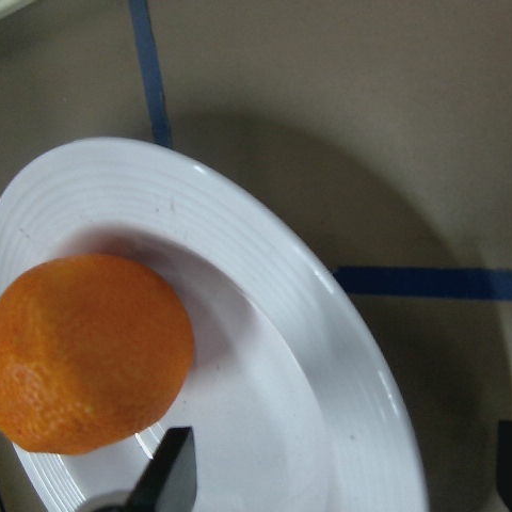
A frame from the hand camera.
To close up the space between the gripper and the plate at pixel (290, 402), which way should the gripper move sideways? left
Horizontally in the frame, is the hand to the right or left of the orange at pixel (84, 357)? right
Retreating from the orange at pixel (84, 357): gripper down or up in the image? down
